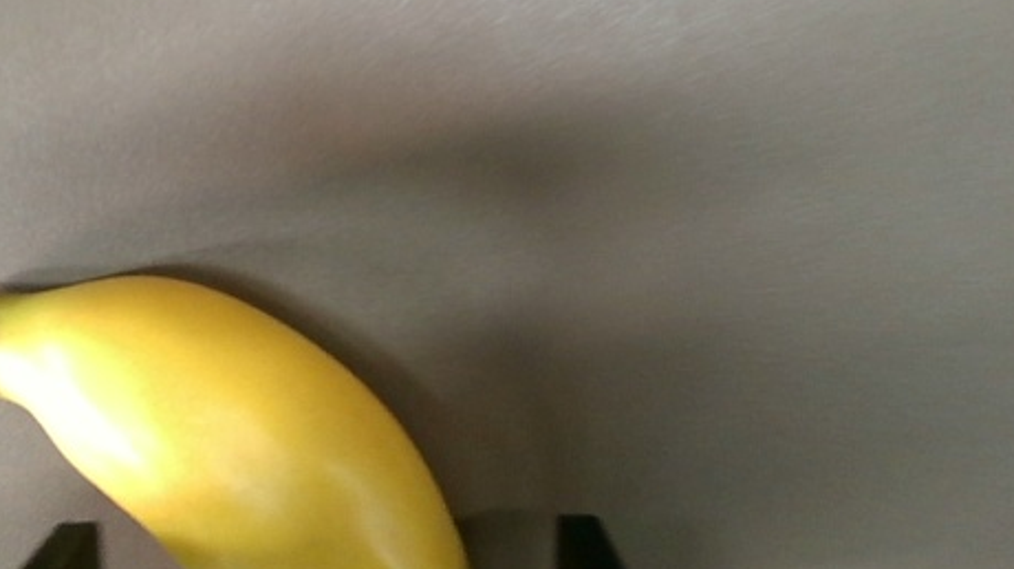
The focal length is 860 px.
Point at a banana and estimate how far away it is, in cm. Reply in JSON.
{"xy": [230, 433], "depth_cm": 12.9}
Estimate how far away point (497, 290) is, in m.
0.14
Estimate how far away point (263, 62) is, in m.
0.14
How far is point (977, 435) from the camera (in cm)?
13.9
